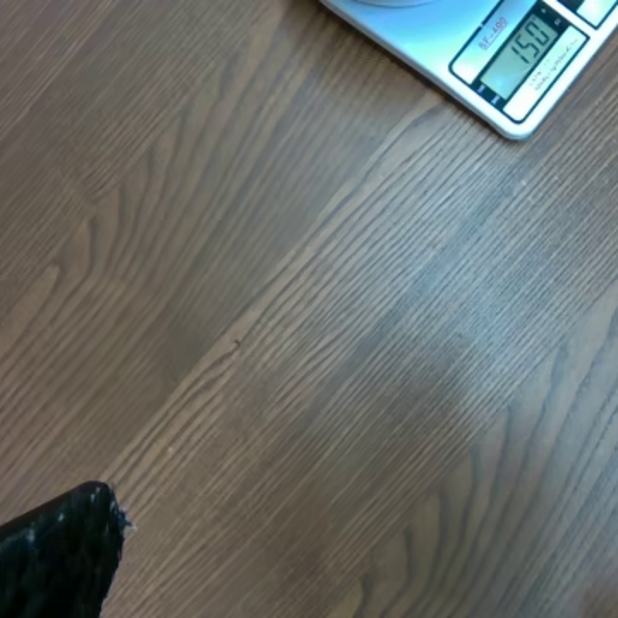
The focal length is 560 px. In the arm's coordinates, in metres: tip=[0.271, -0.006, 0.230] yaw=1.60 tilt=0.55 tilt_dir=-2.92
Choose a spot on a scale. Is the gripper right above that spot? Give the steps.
Scale: pixel (502, 50)
Where the gripper would land: (433, 401)
Gap right in the image ≈ 0.042 m
Gap up in the image ≈ 0.208 m
Image right, in the arm's axes = (cos(yaw), sin(yaw)) = (cos(1.60), sin(1.60)) = (-0.029, 1.000)
Image up, in the arm's axes = (-sin(yaw), cos(yaw)) = (-1.000, -0.029)
Move = gap right × image right + gap up × image up = 0.042 × (-0.029, 1.000) + 0.208 × (-1.000, -0.029) = (-0.209, 0.036) m
New position = tip + move = (0.271, -0.006) + (-0.209, 0.036) = (0.062, 0.030) m
Distance to move = √((-0.209)² + 0.036²) = 0.212 m
Lined up (within 0.02 m)? 0.212 ≥ 0.02, so no
